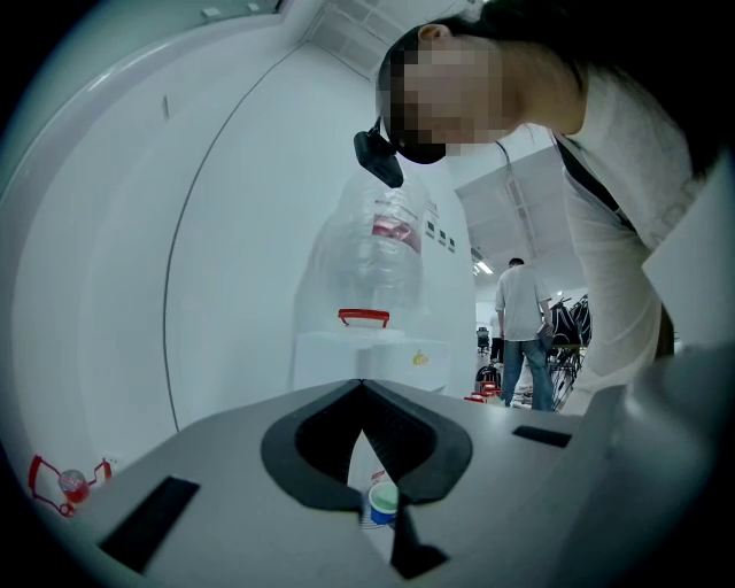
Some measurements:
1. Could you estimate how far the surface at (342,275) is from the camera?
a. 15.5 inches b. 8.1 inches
a
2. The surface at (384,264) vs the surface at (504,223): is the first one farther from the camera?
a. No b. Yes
a
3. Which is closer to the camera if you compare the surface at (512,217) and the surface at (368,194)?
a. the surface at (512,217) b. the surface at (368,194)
b
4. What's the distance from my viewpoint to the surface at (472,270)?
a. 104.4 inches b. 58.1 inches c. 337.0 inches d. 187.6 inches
b
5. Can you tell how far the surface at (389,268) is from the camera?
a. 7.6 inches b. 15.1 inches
b
